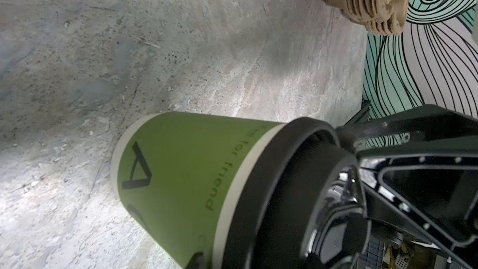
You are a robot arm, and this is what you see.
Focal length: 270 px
- is the small olive-green paper cup @ (x=188, y=181) to the right of the robot's gripper?
= No.
- If the robot picked up the black round plastic sip lid @ (x=270, y=217), which horizontal direction would it need to carry it to reach the small olive-green paper cup @ (x=188, y=181)?
= left
- Which vertical direction in image space decreases the gripper's distance from the small olive-green paper cup @ (x=188, y=181)?
= up
